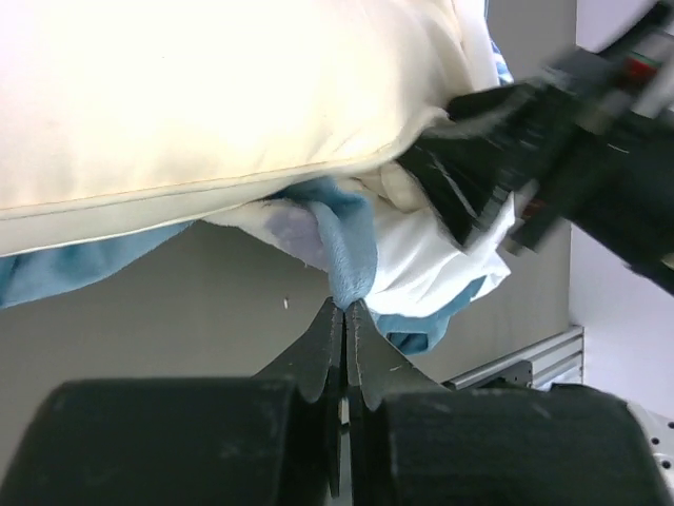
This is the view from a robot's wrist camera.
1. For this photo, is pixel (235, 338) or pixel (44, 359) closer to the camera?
pixel (44, 359)
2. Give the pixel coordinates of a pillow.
(211, 96)
